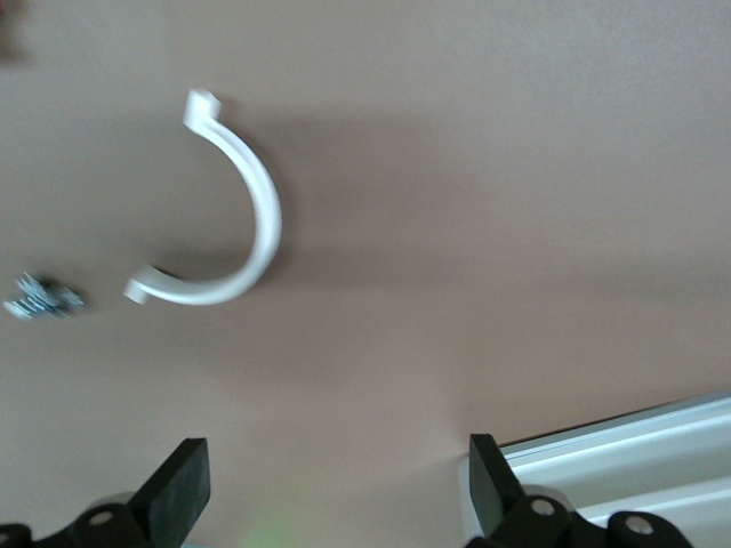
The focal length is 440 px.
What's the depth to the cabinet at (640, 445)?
About 39.6 cm.
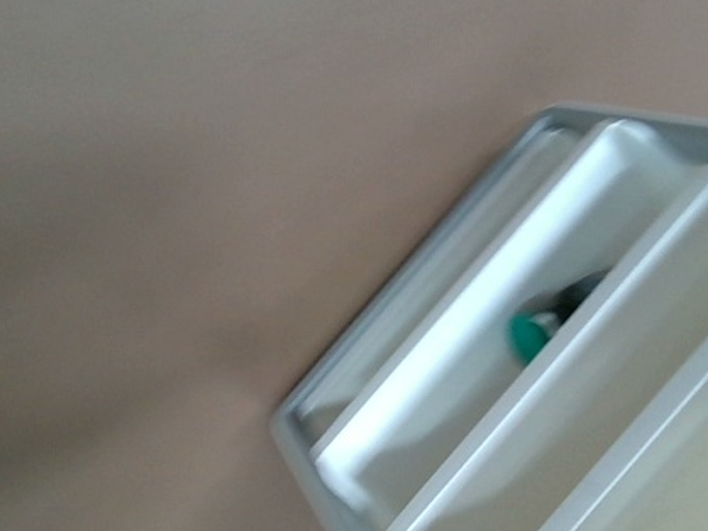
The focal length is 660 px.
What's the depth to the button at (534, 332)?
About 37.5 cm.
